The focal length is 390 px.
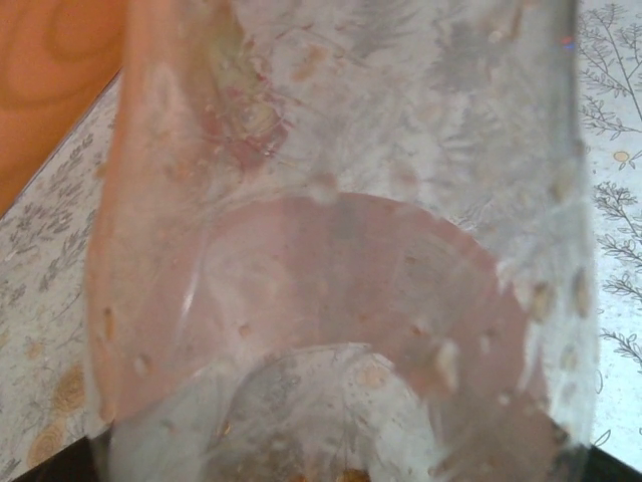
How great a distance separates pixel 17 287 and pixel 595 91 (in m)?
0.525

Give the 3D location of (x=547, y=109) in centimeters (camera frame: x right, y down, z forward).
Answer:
(17.1, -9.9, 29.4)

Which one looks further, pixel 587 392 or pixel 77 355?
pixel 77 355

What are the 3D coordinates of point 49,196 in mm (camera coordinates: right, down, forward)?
(-318, -51, 453)

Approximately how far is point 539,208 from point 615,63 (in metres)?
0.142

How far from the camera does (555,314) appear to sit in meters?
0.213

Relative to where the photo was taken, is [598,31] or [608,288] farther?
[598,31]

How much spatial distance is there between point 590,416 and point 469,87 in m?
0.255

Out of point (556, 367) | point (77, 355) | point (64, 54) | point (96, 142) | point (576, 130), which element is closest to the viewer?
point (556, 367)

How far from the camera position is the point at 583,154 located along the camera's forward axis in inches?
10.10

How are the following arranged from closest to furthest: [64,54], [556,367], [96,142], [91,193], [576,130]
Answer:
[556,367] → [576,130] → [91,193] → [96,142] → [64,54]

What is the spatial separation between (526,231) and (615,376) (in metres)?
0.094

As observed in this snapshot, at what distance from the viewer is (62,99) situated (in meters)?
0.563

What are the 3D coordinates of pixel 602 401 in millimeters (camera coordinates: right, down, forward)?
(131, 75, 180)

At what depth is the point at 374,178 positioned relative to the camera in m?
0.298

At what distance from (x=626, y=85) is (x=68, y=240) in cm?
49.7

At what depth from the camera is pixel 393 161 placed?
0.304 m

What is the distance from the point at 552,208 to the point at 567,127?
2.93 inches

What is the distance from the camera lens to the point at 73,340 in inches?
12.22

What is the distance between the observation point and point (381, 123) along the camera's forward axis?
0.328 meters

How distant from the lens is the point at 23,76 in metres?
0.515

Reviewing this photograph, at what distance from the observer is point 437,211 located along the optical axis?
26.9 centimetres

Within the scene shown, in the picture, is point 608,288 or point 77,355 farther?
point 77,355
